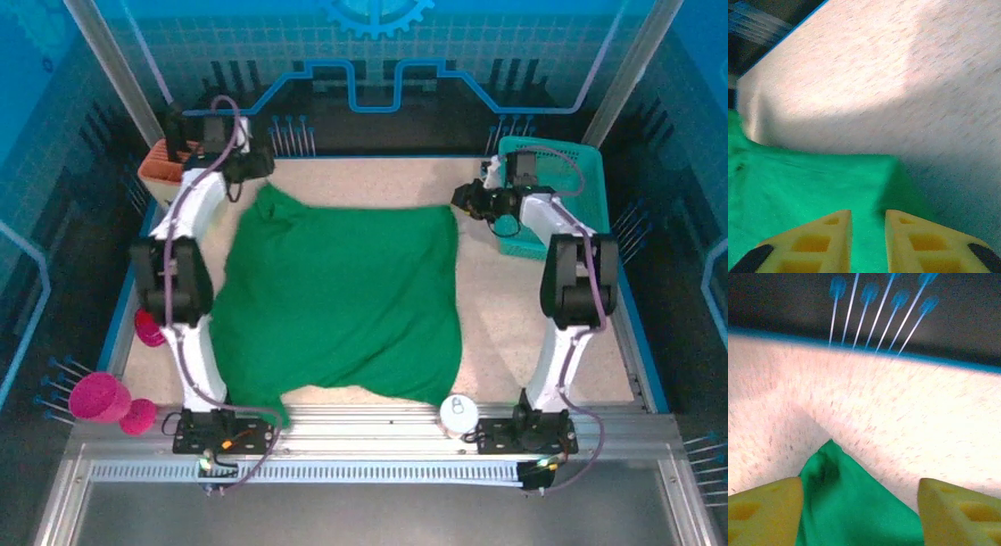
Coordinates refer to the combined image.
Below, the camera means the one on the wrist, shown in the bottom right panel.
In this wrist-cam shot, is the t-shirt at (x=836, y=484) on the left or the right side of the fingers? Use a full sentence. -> In the photo, the t-shirt at (x=836, y=484) is found to the left of the gripper.
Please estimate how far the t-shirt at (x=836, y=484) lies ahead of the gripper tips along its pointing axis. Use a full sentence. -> The axial distance from the jaws to the t-shirt at (x=836, y=484) is 4.7 in.
